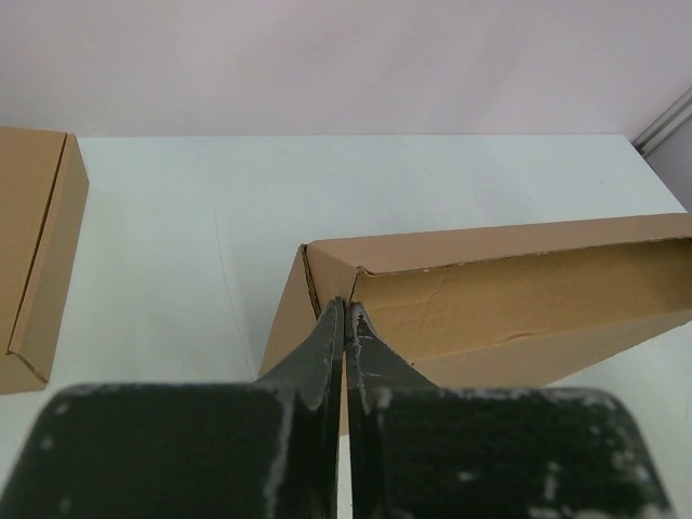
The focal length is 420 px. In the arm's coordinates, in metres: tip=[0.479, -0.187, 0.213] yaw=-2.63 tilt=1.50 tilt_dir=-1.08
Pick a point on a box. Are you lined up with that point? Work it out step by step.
Box: at (44, 184)
Spot straight below the gripper: (275, 441)
Gap right in the picture ≈ -0.186 m
Gap up in the picture ≈ 0.145 m
Picture right, in the arm's axes = (cos(yaw), sin(yaw)) = (cos(-2.63), sin(-2.63)) = (-0.872, -0.490)
Picture up, in the arm's axes = (-sin(yaw), cos(yaw)) = (0.490, -0.872)
Move = gap right × picture right + gap up × picture up = -0.186 × (-0.872, -0.490) + 0.145 × (0.490, -0.872) = (0.233, -0.035) m
Target = tip + move = (0.479, -0.187) + (0.233, -0.035) = (0.712, -0.222) m
Length of the move = √(0.233² + (-0.035)²) = 0.236 m
Lined up (within 0.02 m)? 0.236 ≥ 0.02, so no
